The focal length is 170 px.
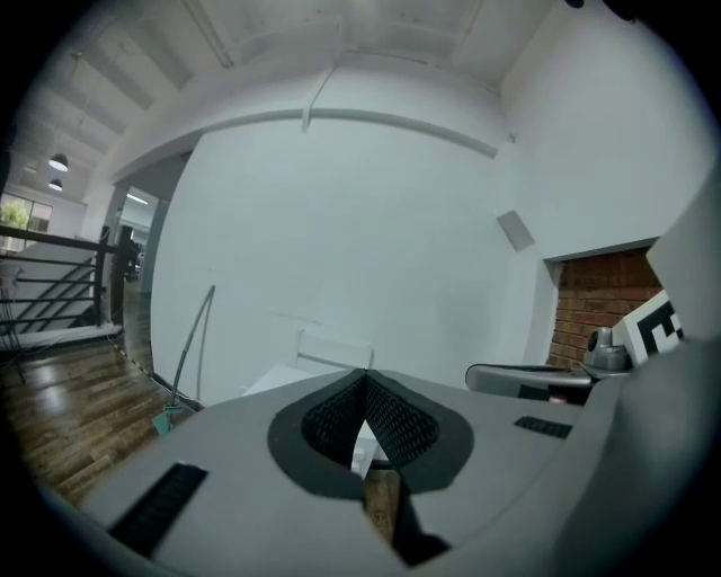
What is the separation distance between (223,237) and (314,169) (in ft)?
2.02

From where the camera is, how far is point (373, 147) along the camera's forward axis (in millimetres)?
775

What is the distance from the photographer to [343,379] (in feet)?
0.31

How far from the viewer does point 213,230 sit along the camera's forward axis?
0.76 metres

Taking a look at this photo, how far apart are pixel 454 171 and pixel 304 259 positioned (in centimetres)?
93.7

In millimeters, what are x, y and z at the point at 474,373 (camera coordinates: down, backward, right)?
(78, -126, 100)

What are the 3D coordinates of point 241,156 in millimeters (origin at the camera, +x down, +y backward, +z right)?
(-815, -771, -752)

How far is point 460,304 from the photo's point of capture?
76.0 cm

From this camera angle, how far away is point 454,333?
75.7 centimetres

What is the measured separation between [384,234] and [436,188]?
39.0 cm

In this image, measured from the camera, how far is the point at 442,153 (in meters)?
0.78

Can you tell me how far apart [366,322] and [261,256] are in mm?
600

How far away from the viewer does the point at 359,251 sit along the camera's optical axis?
2.495 ft

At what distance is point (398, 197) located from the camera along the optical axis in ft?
2.52

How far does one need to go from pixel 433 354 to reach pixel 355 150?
3.699ft

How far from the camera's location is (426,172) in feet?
2.54

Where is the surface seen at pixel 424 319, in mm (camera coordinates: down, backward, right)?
(154, -756, 287)

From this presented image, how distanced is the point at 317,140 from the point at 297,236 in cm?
59.4
